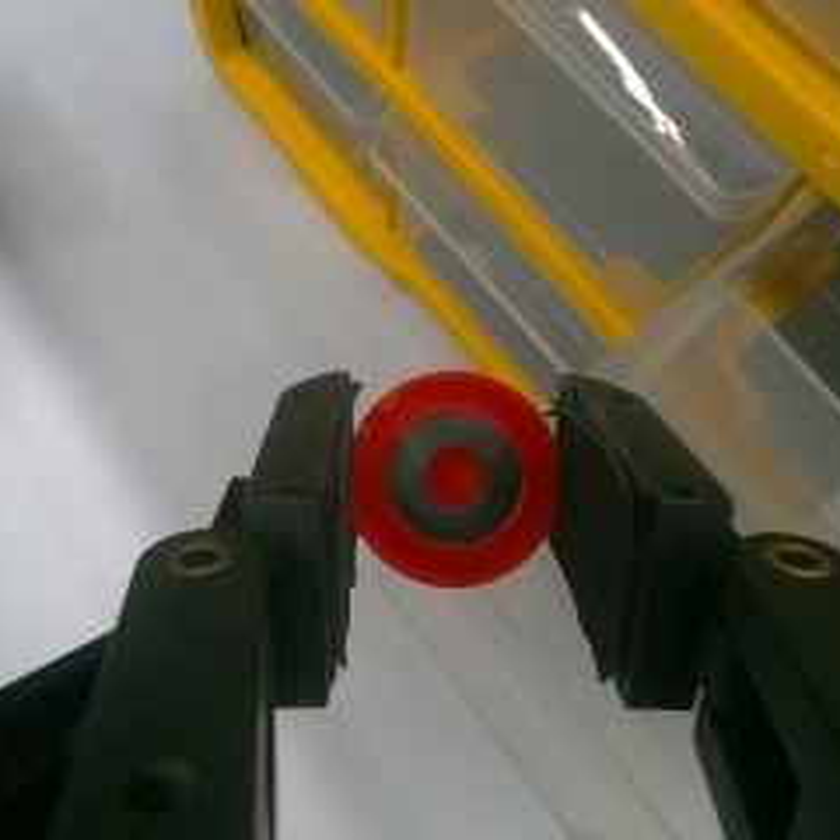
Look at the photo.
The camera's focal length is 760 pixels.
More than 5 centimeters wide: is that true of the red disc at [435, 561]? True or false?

False.

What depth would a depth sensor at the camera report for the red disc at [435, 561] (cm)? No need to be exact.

The camera is 9 centimeters from the red disc at [435, 561].

